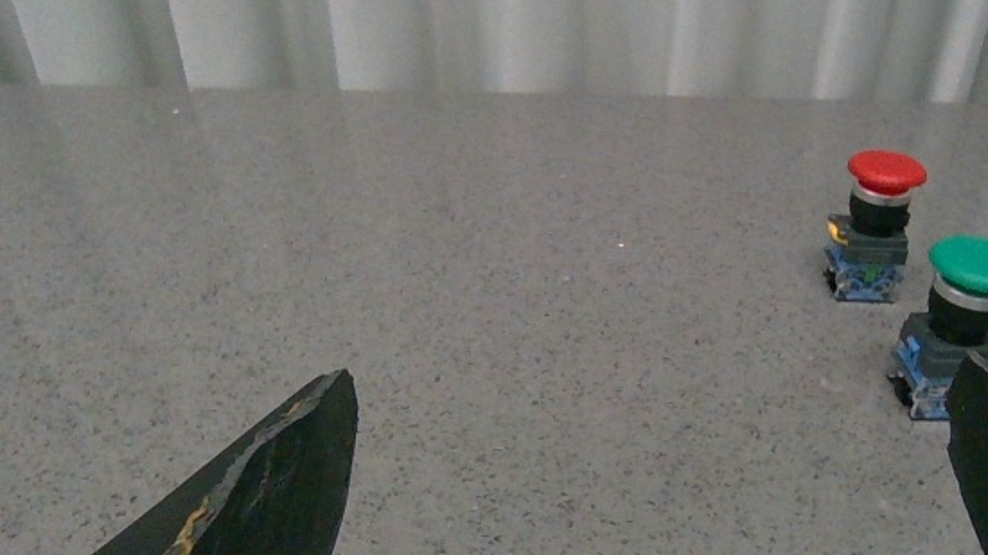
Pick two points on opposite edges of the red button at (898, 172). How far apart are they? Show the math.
Physical span ≈ 3.6 cm
Endpoints: (852, 172), (926, 172)
Apparent span = 926 − 852 = 74 px
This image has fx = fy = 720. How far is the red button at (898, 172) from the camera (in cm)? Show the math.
Depth = focal length × physical span ÷ apparent span = 720 × 3.6 ÷ 74 = 35.0 cm
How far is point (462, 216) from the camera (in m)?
0.47
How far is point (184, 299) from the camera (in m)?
0.39
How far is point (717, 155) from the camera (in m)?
0.57
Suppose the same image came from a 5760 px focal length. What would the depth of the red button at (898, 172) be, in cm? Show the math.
Depth = focal length × physical span ÷ apparent span = 5760 × 3.6 ÷ 74 = 280.2 cm
